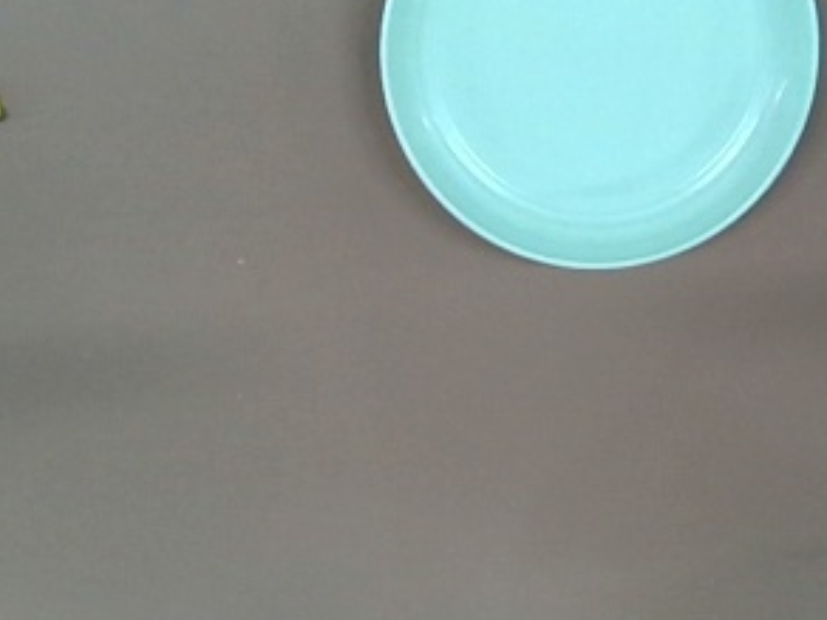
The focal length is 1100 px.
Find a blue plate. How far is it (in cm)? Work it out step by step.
Position in the image: (601, 24)
Opposite edges: (380, 49), (817, 49)
Size in the image = 817 - 380 = 437 px
Physical size ≈ 19.8 cm
Depth = focal length × physical size / size in the image = 1100 × 19.8 / 437 = 49.8 cm
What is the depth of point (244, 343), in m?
0.57
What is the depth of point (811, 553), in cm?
61.2
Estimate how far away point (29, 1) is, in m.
0.51
